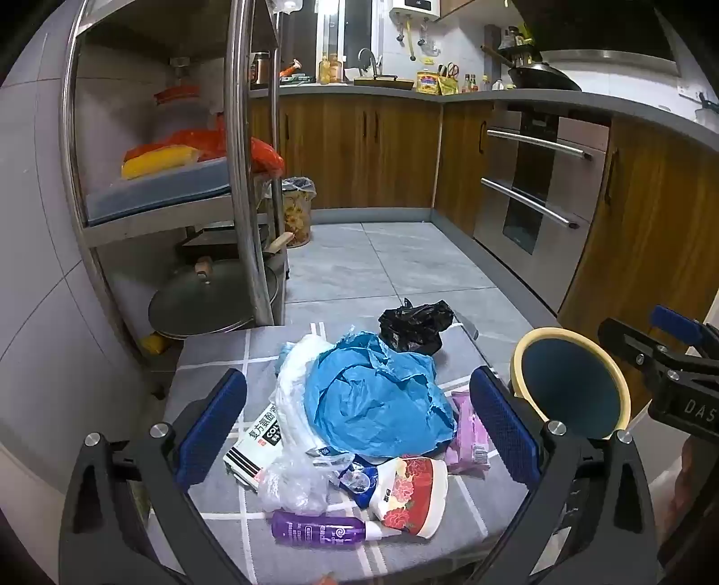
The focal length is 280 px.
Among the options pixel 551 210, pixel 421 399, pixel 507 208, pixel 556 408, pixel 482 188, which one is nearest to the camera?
pixel 421 399

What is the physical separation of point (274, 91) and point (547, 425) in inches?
38.11

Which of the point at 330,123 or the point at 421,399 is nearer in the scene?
the point at 421,399

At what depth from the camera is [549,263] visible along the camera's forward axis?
0.731 meters

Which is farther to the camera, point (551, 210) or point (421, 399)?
point (551, 210)

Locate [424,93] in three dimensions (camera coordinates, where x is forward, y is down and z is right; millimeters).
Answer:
(1169, -1084, 368)

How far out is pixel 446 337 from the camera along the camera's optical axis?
1.525ft

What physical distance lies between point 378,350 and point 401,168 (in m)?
1.348

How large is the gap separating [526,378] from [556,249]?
0.473 meters

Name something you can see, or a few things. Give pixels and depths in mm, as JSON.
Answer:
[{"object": "pink pack", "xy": [469, 434], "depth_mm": 265}, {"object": "white bag", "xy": [292, 387], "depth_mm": 299}, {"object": "lined floor bin", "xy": [296, 212], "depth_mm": 1207}, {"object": "grey checked cloth", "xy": [215, 499], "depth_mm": 220}, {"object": "red cup", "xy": [414, 492], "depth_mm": 217}, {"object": "steel rack", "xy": [245, 180], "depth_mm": 346}]

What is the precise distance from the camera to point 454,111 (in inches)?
44.69

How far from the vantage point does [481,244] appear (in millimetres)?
1139

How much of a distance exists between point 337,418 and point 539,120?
39.76 inches

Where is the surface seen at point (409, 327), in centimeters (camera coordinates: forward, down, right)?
(39.7, 4.7, 7.7)

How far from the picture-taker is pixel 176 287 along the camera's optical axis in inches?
22.96

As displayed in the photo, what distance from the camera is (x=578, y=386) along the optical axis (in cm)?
41.3

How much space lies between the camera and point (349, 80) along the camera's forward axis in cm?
153.3

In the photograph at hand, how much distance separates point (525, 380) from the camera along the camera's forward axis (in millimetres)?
472
